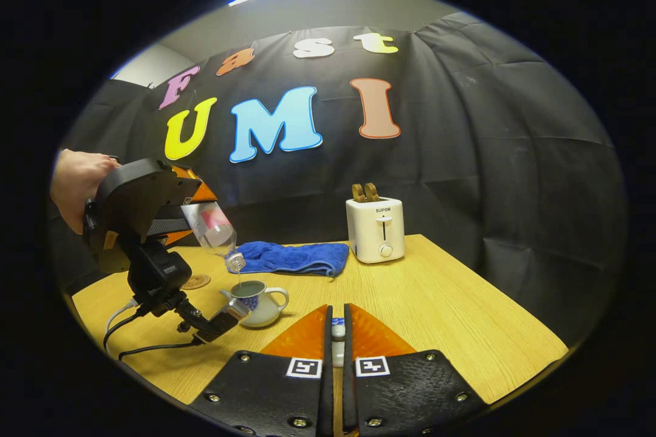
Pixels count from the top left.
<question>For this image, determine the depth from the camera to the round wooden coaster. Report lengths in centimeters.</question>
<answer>38.1</answer>
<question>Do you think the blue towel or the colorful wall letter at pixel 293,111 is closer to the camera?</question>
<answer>blue towel</answer>
